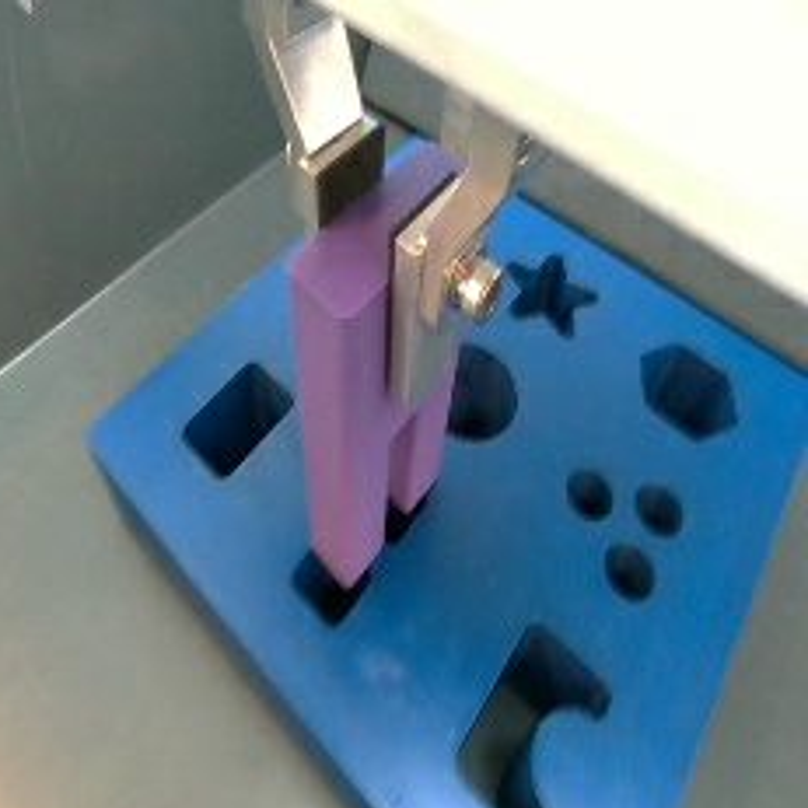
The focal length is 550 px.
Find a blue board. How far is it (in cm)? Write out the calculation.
Pixel: (519, 690)
Edges: (288, 715), (747, 342)
Size in pixels = √((747 − 288)² + (715 − 342)²) = 591 px
Physical size ≈ 23.9 cm
Distance = focal length × physical size / size in pixels = 550 × 23.9 / 591 = 22.2 cm
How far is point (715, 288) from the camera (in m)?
0.322
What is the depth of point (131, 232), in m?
0.342
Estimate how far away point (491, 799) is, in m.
0.209
